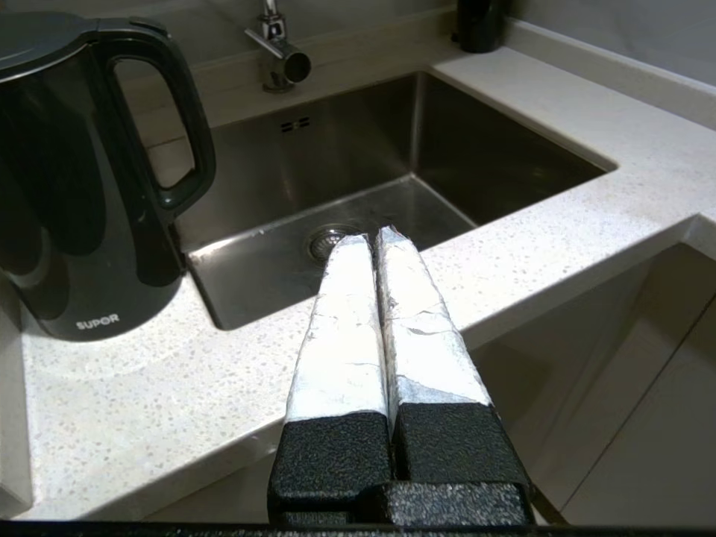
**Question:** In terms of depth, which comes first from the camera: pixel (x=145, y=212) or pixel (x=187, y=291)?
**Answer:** Out of pixel (x=145, y=212) and pixel (x=187, y=291), closest to the camera is pixel (x=145, y=212).

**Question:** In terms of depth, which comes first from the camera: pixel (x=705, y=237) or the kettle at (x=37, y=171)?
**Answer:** Out of pixel (x=705, y=237) and the kettle at (x=37, y=171), closest to the camera is the kettle at (x=37, y=171).

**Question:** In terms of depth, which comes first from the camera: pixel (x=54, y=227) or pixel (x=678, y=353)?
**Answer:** Out of pixel (x=54, y=227) and pixel (x=678, y=353), closest to the camera is pixel (x=54, y=227).

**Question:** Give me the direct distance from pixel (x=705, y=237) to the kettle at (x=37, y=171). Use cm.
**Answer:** Measured point to point, pixel (x=705, y=237) and the kettle at (x=37, y=171) are 61.5 cm apart.

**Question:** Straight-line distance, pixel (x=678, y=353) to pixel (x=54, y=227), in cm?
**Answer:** Going straight from pixel (x=678, y=353) to pixel (x=54, y=227) covers 69.5 cm.

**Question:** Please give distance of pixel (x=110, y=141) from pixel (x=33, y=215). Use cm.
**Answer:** Measured in 3D, the distance from pixel (x=110, y=141) to pixel (x=33, y=215) is 7.3 cm.

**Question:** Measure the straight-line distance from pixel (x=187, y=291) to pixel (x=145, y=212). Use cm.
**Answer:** The real-world distance between pixel (x=187, y=291) and pixel (x=145, y=212) is approximately 9.3 cm.

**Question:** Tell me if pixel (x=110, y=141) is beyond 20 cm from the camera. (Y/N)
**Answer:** Y

